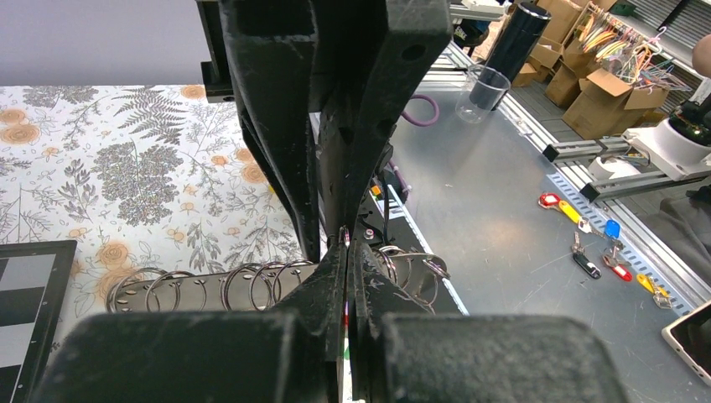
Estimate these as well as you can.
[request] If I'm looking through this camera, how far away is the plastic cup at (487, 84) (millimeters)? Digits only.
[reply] 731
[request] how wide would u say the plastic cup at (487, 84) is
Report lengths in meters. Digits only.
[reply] 0.076
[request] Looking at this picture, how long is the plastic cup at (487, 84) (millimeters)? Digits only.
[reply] 111
